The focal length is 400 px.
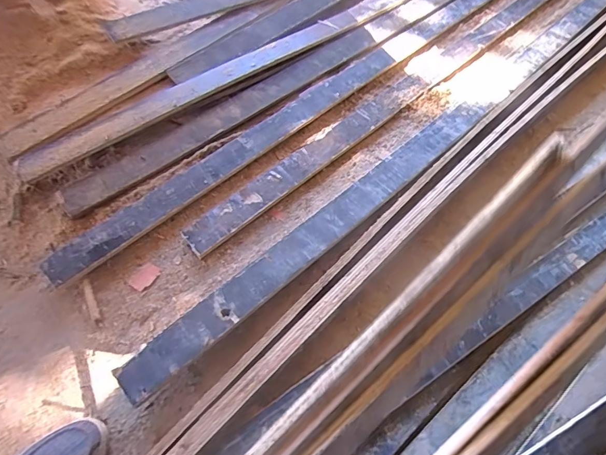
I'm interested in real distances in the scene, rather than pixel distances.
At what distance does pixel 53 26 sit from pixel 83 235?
1.607 ft

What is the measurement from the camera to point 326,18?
3.522 ft

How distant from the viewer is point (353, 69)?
98.9 centimetres

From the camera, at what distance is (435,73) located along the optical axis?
99.0 centimetres

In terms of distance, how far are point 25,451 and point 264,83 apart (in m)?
0.790

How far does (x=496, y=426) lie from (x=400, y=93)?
0.748 meters

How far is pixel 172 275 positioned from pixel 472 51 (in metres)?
0.951

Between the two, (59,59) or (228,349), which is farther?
(59,59)

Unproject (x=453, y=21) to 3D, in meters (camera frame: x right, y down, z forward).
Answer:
(0.449, -0.611, 1.112)

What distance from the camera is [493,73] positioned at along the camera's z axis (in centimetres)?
97.4

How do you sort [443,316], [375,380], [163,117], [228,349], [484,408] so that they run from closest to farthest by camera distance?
[375,380] → [443,316] → [484,408] → [228,349] → [163,117]

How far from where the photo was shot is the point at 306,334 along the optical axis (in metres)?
0.606

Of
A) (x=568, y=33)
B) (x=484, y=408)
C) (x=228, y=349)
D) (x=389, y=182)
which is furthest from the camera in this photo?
(x=568, y=33)

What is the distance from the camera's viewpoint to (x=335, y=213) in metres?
0.739

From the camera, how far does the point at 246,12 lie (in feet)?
3.436

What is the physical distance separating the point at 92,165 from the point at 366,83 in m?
0.641

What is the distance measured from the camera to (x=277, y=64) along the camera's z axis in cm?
97.8

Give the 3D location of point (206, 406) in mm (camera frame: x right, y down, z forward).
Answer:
(-127, 238, 562)

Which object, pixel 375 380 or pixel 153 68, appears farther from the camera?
pixel 153 68

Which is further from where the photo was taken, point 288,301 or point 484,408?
point 288,301

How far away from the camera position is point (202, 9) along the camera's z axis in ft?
3.322

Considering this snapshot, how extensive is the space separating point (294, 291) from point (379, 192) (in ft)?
0.837

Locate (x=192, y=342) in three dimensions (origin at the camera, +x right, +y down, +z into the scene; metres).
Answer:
(-0.157, 0.165, 0.603)
